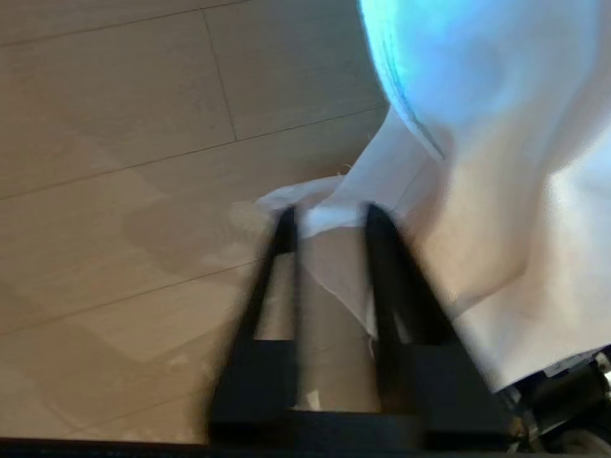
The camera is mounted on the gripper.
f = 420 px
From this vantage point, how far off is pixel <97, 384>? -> 71.1 cm.
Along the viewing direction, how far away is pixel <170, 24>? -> 63.7 cm.
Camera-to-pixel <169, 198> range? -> 68.4 cm.
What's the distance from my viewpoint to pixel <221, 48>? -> 66.5 cm.
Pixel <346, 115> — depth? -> 74.1 cm.
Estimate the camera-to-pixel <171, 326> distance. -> 72.8 cm.
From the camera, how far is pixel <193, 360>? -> 75.2 cm.
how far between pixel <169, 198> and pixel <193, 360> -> 30.3 cm.
